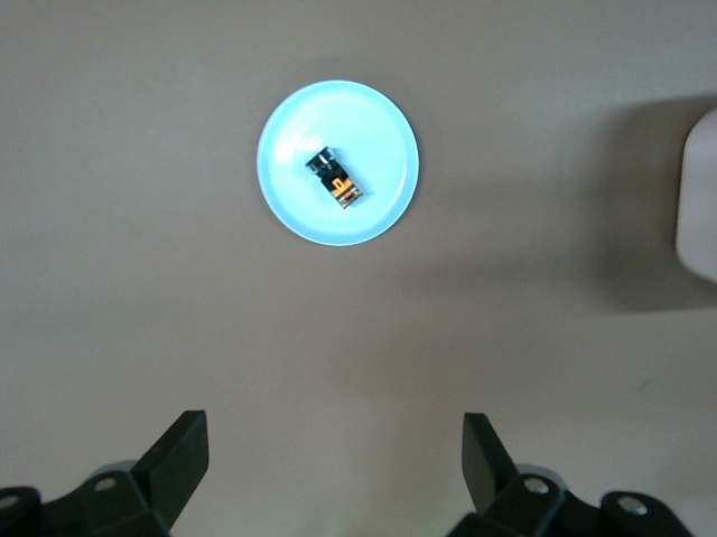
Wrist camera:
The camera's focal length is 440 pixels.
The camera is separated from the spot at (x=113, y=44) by 486 millimeters.
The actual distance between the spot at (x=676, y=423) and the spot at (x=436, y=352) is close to 352 millimeters.
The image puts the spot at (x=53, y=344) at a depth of 576 millimeters.
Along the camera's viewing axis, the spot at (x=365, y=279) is 549 millimeters out.
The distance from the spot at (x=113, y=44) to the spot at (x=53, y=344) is 389 millimeters.
